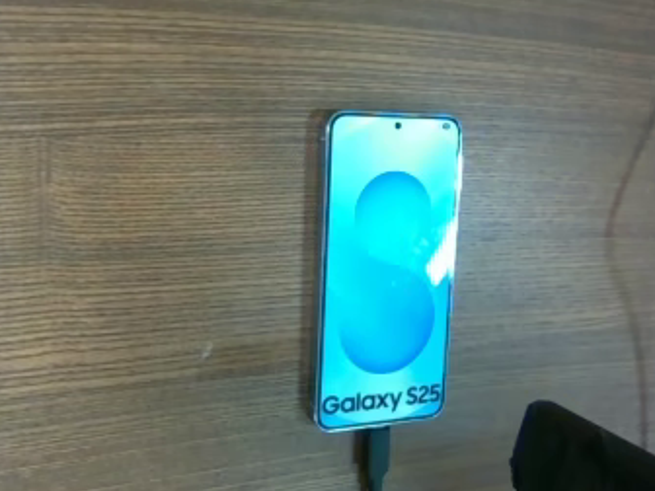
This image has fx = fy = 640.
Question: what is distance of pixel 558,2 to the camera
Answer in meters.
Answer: 0.34 meters.

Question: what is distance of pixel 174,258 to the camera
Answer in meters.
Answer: 0.26 meters.

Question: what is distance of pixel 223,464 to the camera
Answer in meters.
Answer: 0.29 meters.

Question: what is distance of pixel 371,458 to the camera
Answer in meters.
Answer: 0.32 meters.

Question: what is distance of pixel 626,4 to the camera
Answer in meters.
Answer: 0.36 meters.

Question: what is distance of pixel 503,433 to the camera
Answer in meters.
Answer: 0.36 meters.

